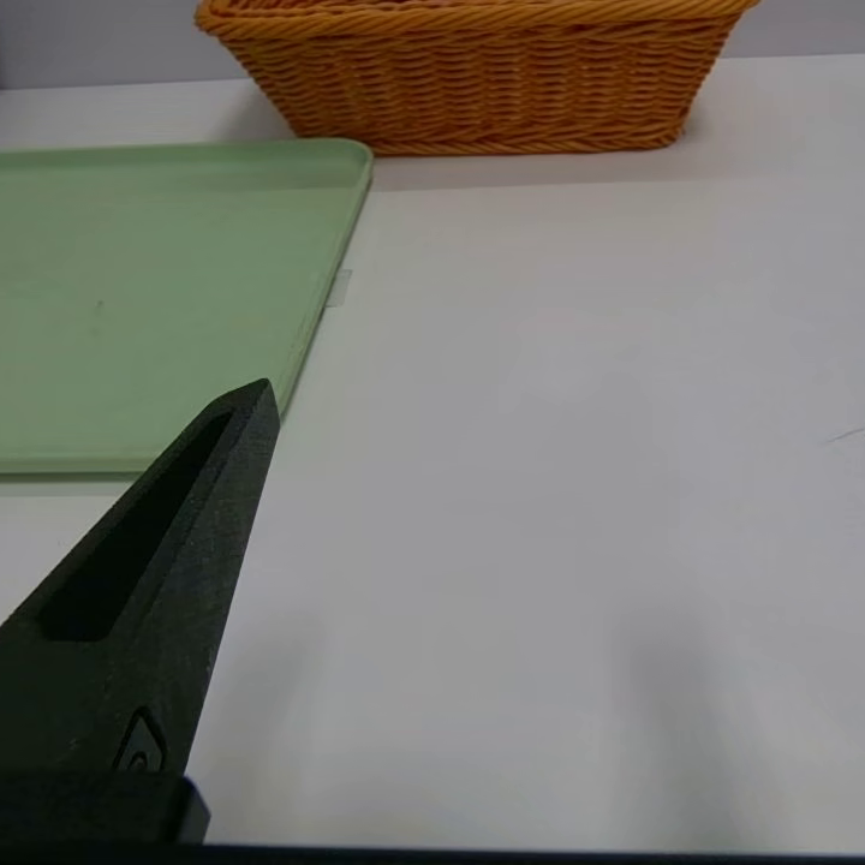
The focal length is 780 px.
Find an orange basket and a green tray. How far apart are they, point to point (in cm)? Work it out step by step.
Orange basket: at (416, 76), depth ≈ 40.8 cm
Green tray: at (4, 308), depth ≈ 35.3 cm
Gap in the image plane ≈ 22.4 cm
Depth gap = 40.8 - 35.3 = 5.5 cm
Straight-line distance = sqrt(gap in the image plane^2 + depth gap^2) = sqrt(22.4^2 + 5.5^2) = 23.1 cm
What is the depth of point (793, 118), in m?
0.472
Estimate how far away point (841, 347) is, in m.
0.301
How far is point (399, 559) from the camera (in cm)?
23.5
